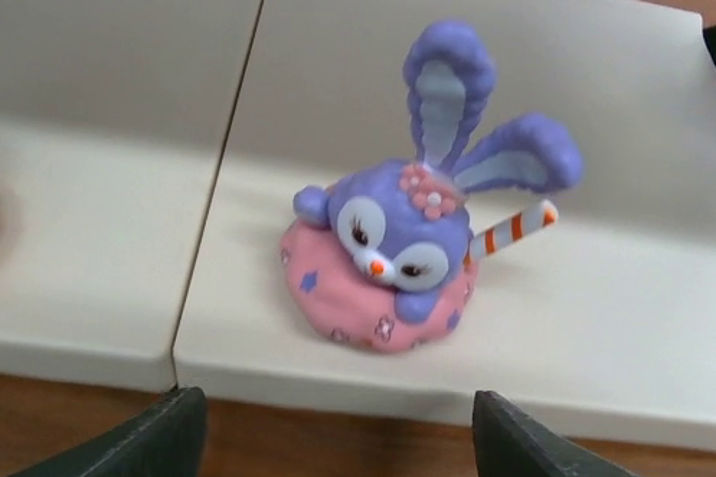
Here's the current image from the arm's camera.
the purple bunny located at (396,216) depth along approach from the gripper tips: 1.9 centimeters
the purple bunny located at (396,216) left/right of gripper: Right
